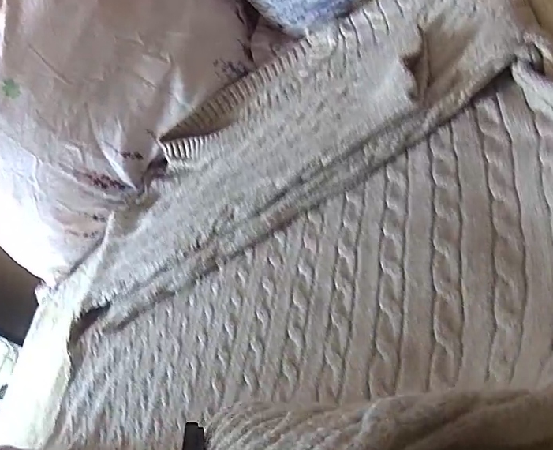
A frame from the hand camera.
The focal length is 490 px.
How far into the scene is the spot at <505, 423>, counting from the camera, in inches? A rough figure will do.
4 in
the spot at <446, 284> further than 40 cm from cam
no
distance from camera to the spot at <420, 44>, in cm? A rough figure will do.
25 cm
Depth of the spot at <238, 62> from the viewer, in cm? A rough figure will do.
45 cm
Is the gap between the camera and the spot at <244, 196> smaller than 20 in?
yes
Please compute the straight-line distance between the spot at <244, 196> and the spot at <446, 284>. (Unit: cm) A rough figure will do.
16 cm
